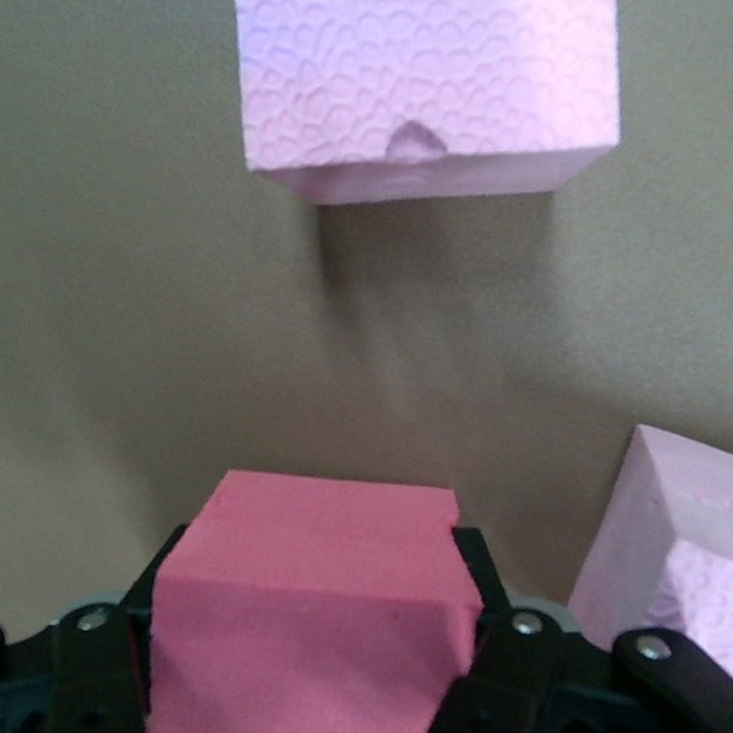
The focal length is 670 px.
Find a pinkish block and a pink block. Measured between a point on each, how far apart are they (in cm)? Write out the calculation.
Pinkish block: at (317, 605), depth ≈ 11.3 cm
Pink block: at (427, 55), depth ≈ 10.4 cm
Difference in the image plane ≈ 9.2 cm
Depth difference = 11.3 − 10.4 = 0.9 cm
Total distance = √(difference in the image plane² + depth difference²) = √(9.2² + 0.9²) = 9.2 cm
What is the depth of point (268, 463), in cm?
17.9
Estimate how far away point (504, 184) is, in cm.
14.7
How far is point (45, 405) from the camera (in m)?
0.19
